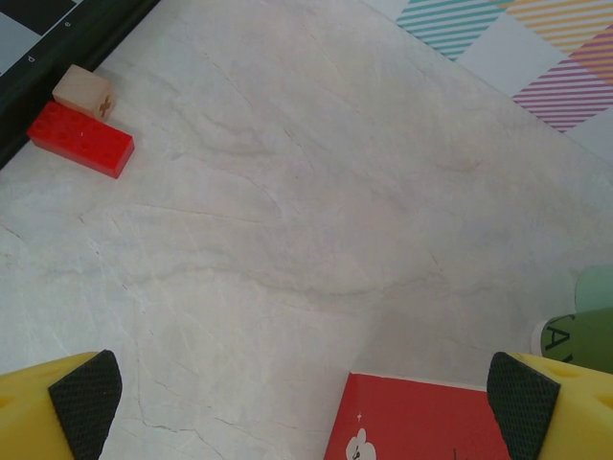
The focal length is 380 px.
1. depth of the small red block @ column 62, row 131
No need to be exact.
0.27 meters.
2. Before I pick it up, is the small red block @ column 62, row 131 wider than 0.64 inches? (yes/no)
Yes.
